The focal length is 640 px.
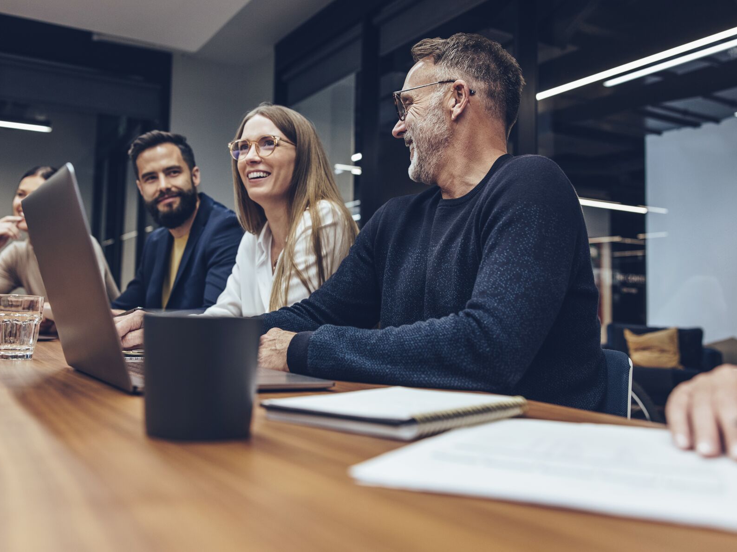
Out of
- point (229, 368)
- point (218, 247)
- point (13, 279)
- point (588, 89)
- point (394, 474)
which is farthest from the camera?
point (588, 89)

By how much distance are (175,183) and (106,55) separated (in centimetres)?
304

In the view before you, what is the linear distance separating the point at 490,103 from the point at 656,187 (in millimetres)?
5016

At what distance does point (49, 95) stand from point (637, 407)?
16.4 feet

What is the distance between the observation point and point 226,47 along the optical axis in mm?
5560

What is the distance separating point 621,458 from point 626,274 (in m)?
6.24

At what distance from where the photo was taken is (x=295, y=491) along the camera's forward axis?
14.1 inches

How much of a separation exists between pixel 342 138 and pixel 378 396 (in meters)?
4.37

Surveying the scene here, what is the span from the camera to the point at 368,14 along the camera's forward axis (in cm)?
434

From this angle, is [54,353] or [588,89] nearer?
[54,353]

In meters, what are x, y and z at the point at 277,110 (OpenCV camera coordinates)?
(-0.31, -0.55, 2.13)

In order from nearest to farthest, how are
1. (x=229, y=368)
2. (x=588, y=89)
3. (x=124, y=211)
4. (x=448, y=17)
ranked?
(x=229, y=368)
(x=448, y=17)
(x=588, y=89)
(x=124, y=211)

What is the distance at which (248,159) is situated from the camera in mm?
2083

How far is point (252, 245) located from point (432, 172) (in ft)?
2.81

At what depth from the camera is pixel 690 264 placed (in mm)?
5601

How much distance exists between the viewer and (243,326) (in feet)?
1.59

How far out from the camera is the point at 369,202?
440 cm

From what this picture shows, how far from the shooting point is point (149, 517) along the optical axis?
302 millimetres

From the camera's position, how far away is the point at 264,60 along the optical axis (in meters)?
5.84

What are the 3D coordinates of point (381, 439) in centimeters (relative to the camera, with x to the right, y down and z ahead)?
(1, 13, 50)

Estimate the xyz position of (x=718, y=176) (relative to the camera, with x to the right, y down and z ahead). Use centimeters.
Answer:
(289, -82, 543)

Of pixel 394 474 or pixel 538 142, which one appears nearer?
pixel 394 474

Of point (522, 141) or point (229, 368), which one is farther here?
point (522, 141)
